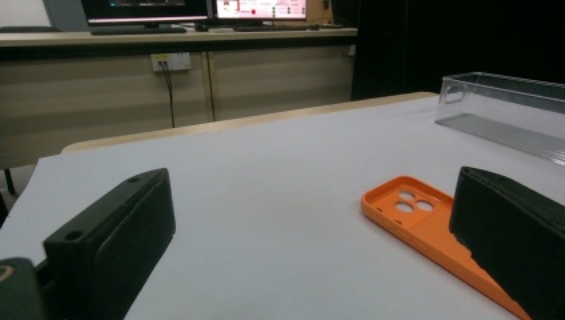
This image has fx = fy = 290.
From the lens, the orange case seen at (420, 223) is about 9.6 inches away.
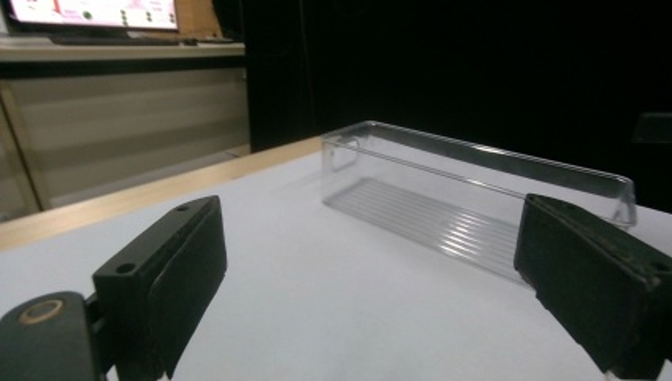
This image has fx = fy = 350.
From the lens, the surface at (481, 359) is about 8.0 inches away.
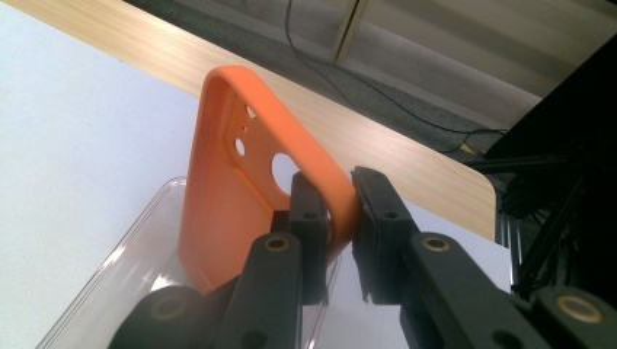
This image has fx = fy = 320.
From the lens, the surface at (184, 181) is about 6.7 inches away.
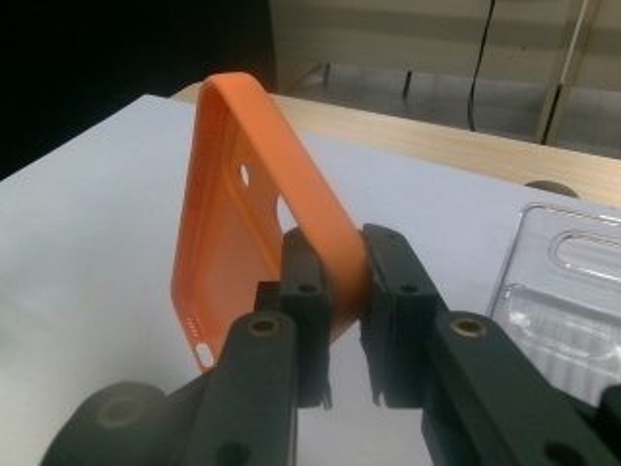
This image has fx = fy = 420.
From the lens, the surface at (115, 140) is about 20.9 inches away.
